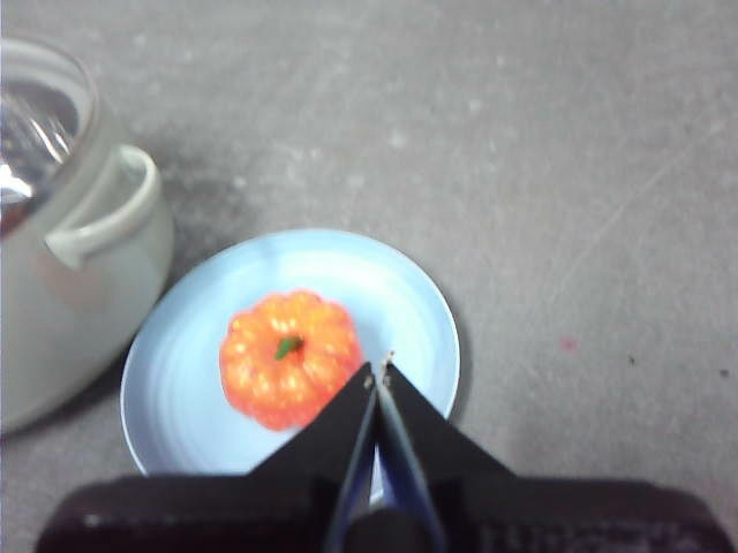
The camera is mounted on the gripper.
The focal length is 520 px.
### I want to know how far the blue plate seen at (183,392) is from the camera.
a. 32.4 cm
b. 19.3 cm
a. 32.4 cm

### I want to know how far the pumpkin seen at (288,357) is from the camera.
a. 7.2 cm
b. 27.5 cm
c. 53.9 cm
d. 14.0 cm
b. 27.5 cm

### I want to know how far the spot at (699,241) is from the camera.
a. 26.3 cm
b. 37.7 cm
b. 37.7 cm

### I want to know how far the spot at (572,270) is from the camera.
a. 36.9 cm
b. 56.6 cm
a. 36.9 cm

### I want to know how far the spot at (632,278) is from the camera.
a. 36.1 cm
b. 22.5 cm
a. 36.1 cm

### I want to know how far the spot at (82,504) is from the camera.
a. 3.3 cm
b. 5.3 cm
b. 5.3 cm

